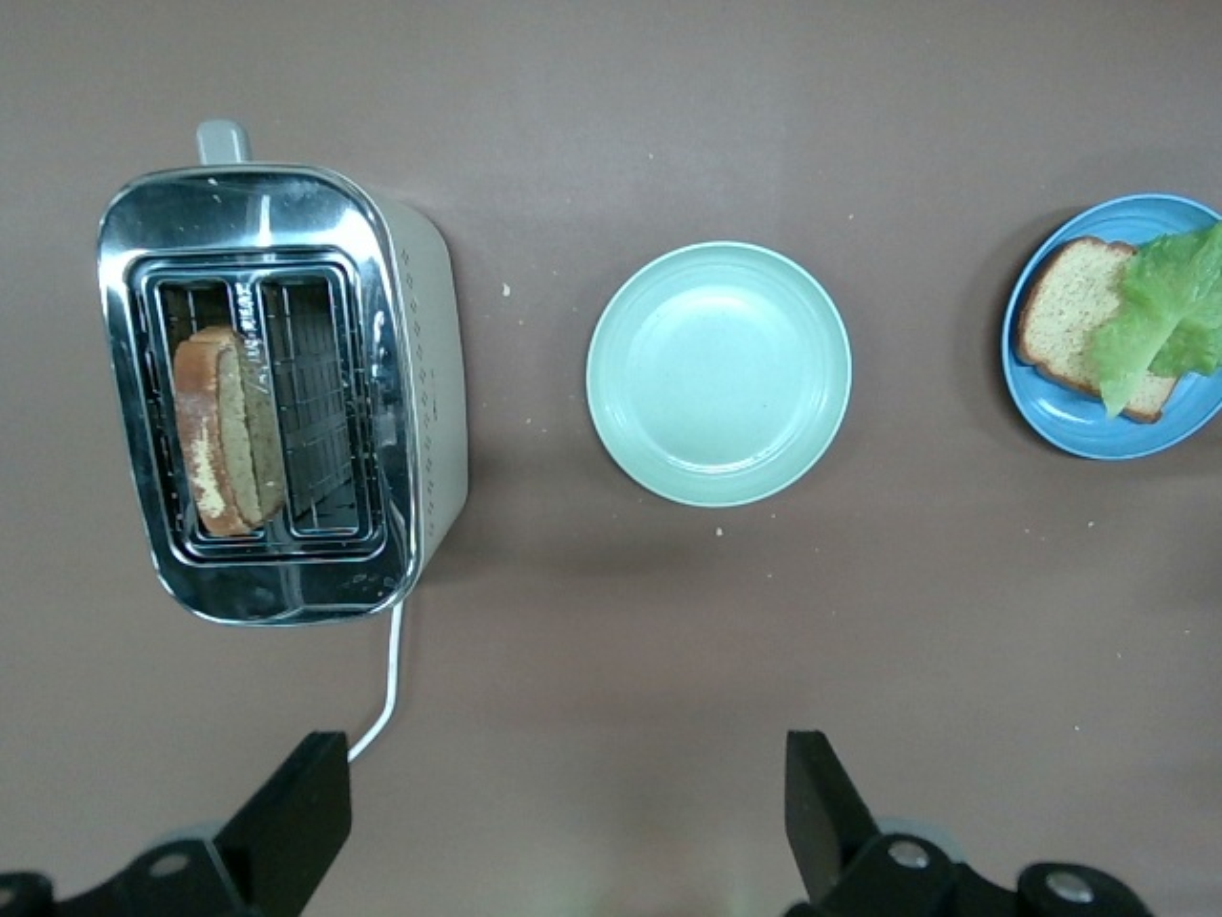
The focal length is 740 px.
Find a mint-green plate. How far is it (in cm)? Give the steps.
Location: (718, 371)
Endpoints: (587, 373), (850, 373)
Span in the image = 850 - 587 = 263 px
Physical span ~ 19.9 cm
Distance from the camera = focal length * physical span / span in the image = 740 * 19.9 / 263 = 56.0 cm
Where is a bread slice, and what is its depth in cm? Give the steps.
Location: (222, 400)
Endpoints: (209, 327), (246, 534)
Span in the image = sqrt((246 - 209)**2 + (534 - 327)**2) = 210 px
Physical span ~ 10.6 cm
Distance from the camera = focal length * physical span / span in the image = 740 * 10.6 / 210 = 37.4 cm
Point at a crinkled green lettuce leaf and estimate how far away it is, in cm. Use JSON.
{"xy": [1165, 329], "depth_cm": 53.4}
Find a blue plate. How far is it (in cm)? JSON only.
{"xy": [1072, 419], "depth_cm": 58.5}
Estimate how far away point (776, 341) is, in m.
0.56
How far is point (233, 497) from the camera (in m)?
0.36
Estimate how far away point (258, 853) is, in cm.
11.4
